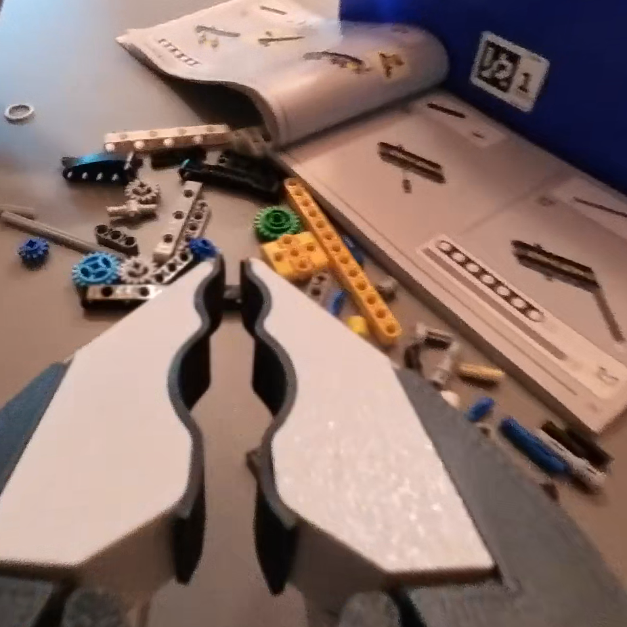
how far apart the long yellow beam at pixel (342,269) and the open booklet at pixel (521,265)
1: 16.7 cm
2: 8.1 cm
2

Would you say the long yellow beam at pixel (342,269) sits under 12 cm away from the camera?
1: Yes
2: No
2

How much distance lies between point (110,120) and point (374,112), point to point?
1: 74.0 cm
2: 15.4 cm
3: 33.7 cm
4: 162.1 cm
2

Estimate how far from the lens the grey beam at pixel (183,223) is.
1: 105.1 cm
2: 25.1 cm
3: 51.4 cm
4: 215.0 cm
2

Is point (374,112) located more distant from the camera compared to the blue gear at pixel (93,269)?
1: Yes
2: No
1

